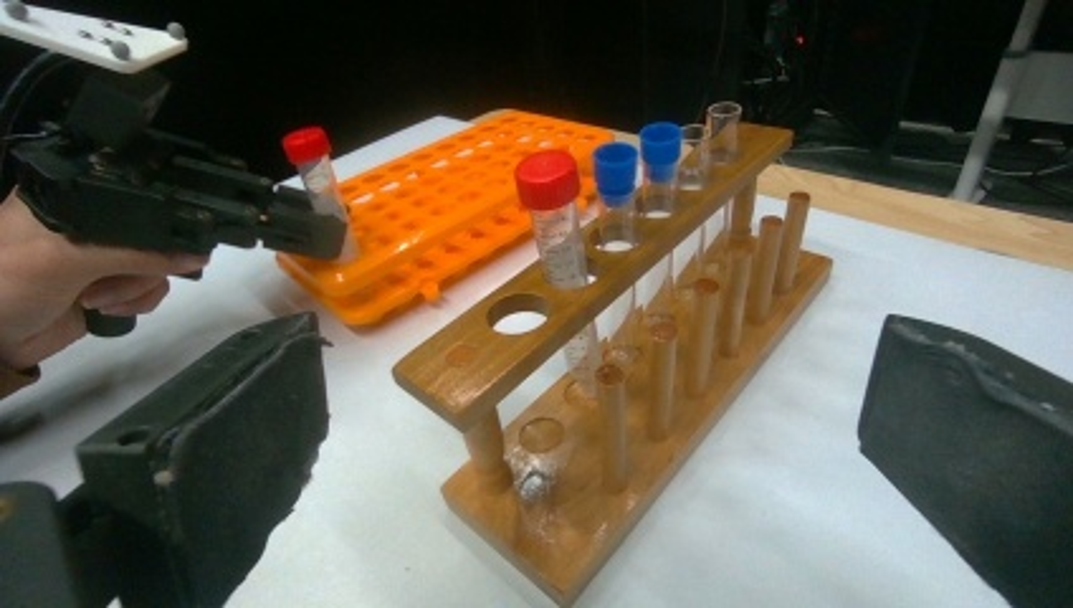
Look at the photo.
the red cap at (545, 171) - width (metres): 0.020
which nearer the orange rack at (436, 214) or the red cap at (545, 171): red cap
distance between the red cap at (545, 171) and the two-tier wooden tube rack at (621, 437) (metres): 0.095
